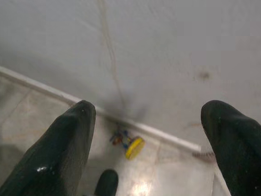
What's the camera depth reading for the spot at pixel (218, 121)? Report lengths in m.
0.082 metres

Compute the depth of the spot at pixel (77, 2) in camera coordinates. Report lengths in m.
0.209 metres

The mottled stone floor at pixel (29, 116) vs the spot at pixel (103, 57): is the first one nearer the camera? (yes/no)
no

Depth to the white skirting strip at pixel (42, 87), please. Report lengths in m.
0.676 metres

Is the spot at pixel (27, 103) farther from the camera than the spot at pixel (70, 78), or is it the other way around?
the spot at pixel (27, 103)

From the camera's point of view, is the spot at pixel (215, 54) more than 0.1 metres away? (yes/no)
yes

